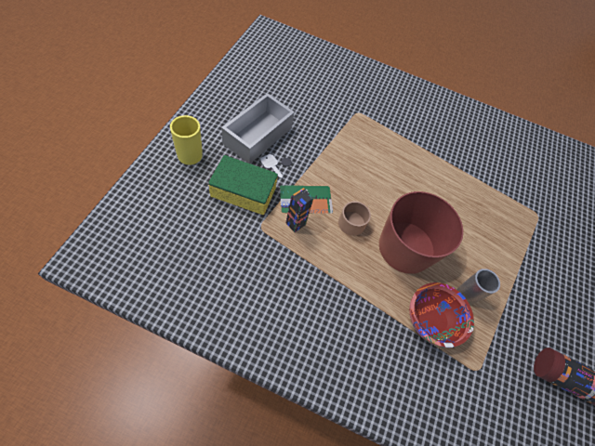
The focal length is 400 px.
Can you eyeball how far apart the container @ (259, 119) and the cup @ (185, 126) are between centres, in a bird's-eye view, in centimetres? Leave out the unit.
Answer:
12.6
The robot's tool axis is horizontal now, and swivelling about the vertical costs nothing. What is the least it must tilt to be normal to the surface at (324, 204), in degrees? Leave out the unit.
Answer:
90
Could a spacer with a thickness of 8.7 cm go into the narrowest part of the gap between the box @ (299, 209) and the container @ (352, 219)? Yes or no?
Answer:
No.
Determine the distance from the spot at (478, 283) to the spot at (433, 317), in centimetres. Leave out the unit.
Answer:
8.1
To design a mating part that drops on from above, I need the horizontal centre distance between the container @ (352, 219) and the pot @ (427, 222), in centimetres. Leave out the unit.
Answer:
9.6
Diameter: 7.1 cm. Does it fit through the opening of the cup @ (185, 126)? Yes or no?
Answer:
No.
